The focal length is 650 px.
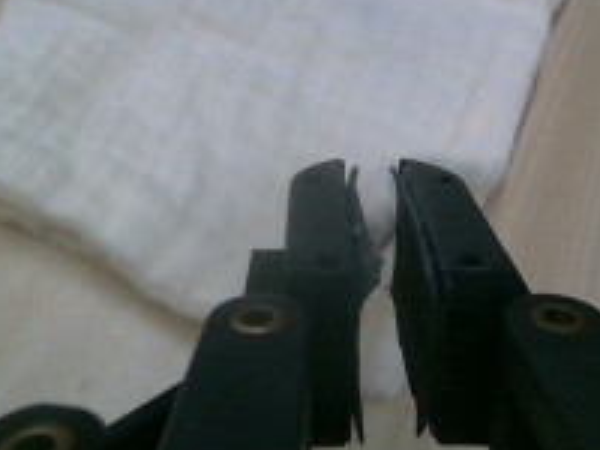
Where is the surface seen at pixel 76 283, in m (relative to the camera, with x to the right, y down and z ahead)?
(-0.049, 0.013, 0.145)

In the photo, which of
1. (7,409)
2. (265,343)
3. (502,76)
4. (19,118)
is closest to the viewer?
(265,343)

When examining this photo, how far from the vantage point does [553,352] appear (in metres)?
0.07

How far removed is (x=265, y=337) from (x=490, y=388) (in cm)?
2.8

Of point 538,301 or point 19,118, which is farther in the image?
point 19,118

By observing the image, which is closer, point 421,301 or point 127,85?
point 421,301

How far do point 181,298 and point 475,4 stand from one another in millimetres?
139

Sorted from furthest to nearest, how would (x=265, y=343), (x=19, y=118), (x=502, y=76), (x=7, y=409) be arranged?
1. (x=502, y=76)
2. (x=19, y=118)
3. (x=7, y=409)
4. (x=265, y=343)

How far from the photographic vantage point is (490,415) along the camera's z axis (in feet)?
0.25

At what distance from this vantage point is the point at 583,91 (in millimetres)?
199

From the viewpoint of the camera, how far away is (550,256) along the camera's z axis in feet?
0.55

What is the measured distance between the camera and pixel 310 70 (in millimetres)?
186

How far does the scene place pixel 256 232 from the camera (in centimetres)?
15.7

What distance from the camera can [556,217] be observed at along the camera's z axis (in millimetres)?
174

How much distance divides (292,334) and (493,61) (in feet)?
0.51

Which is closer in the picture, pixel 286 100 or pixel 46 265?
pixel 46 265

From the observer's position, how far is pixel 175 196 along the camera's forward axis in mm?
159

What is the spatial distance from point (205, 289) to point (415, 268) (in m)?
0.07

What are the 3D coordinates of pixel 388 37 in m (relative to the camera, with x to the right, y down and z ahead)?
(0.027, -0.058, 0.198)

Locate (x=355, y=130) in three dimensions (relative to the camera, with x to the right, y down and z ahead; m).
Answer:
(0.015, -0.026, 0.177)

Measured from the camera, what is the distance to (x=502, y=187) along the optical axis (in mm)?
176

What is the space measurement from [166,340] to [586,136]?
13.3 cm
